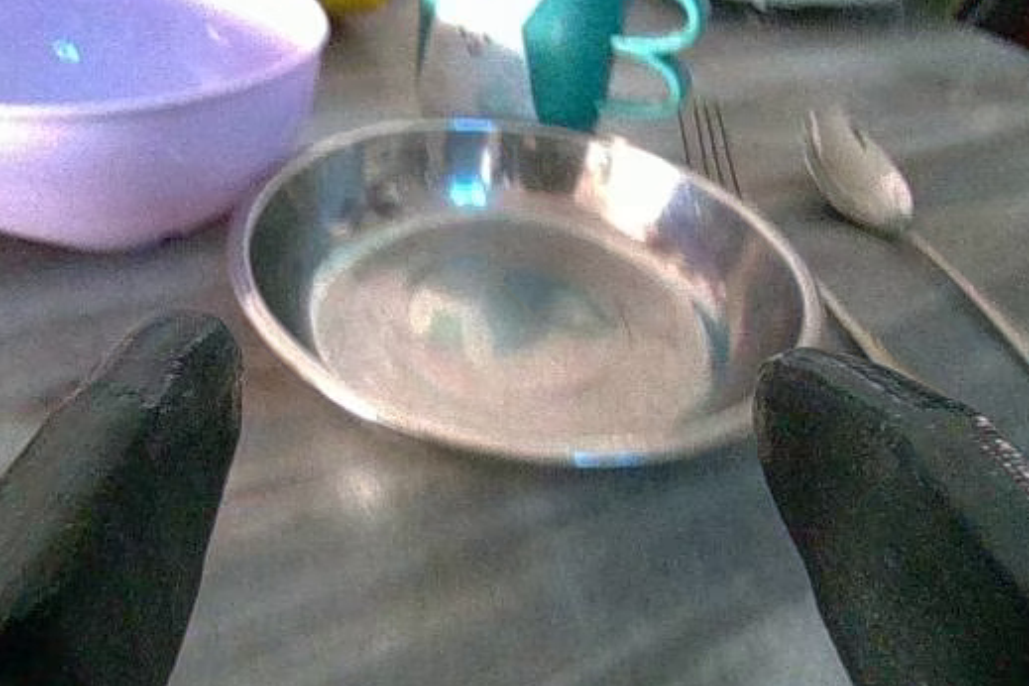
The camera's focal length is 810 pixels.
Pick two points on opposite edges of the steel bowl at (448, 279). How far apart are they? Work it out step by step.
Real size: about 15.1 cm
Edges: (230, 244), (817, 339)
Apparent size = sqrt((817 - 230)^2 + (339 - 244)^2) = 595 px
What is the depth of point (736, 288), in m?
0.24
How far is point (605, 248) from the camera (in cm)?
26.4
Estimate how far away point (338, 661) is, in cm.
15.4
